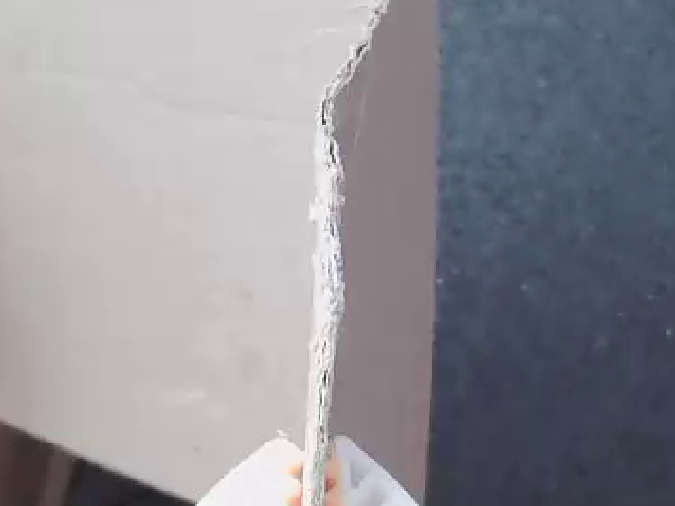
the spot at pixel (x=503, y=497) ↔ the spot at pixel (x=514, y=463) distance (centimetres):
1.1
depth to the spot at pixel (x=664, y=262) (centimetres):
30.2
sensor-to-spot at pixel (x=552, y=307) distance (centimetres):
30.8
